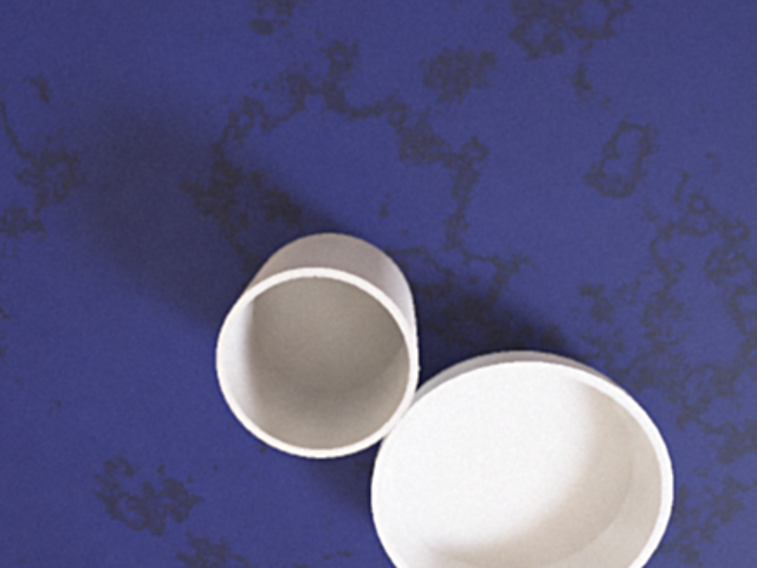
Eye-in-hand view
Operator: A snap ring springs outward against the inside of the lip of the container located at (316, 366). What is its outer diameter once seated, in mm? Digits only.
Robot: 57
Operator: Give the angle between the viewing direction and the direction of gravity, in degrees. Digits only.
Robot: 15
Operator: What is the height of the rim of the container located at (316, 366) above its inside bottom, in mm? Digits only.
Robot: 49
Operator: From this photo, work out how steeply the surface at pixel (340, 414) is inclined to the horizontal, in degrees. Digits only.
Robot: 90
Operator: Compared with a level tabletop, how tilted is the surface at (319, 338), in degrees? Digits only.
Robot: 0
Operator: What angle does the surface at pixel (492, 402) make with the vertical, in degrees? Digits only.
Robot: 90
